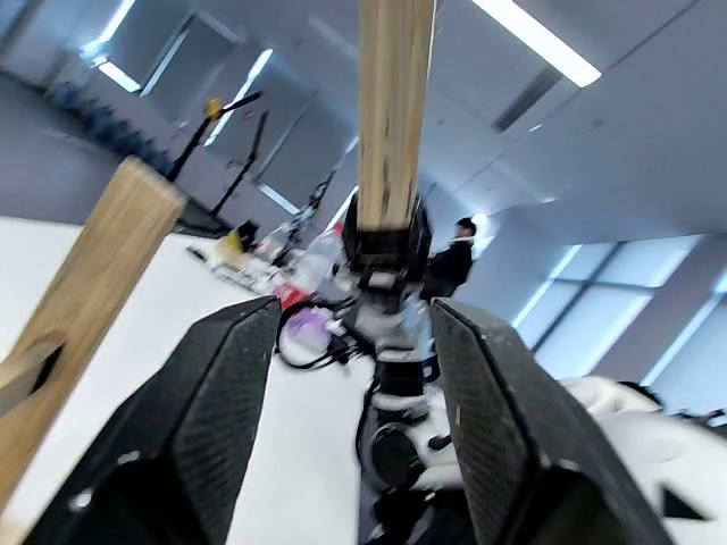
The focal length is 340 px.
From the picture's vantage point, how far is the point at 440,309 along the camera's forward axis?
0.090 meters

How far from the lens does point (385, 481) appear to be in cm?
36.5

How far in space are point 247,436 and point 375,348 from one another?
0.318m

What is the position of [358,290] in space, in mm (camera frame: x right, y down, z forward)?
(-7, -1, 344)

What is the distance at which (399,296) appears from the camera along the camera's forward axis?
33.5 cm

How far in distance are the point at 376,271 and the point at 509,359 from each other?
0.848 ft

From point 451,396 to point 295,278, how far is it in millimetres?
861

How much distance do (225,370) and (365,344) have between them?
0.342 meters

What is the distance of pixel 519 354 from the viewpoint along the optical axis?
65 millimetres

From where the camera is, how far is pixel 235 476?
72 mm

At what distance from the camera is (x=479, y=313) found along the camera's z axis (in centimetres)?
7.8

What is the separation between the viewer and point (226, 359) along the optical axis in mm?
66

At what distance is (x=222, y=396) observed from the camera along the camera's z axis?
0.209 ft

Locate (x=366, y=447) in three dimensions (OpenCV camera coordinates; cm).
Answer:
(0.1, 17.3, 38.0)

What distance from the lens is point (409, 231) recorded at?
0.283 m

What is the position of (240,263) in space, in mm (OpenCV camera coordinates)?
(-354, -77, 972)

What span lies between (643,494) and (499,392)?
2.2 cm
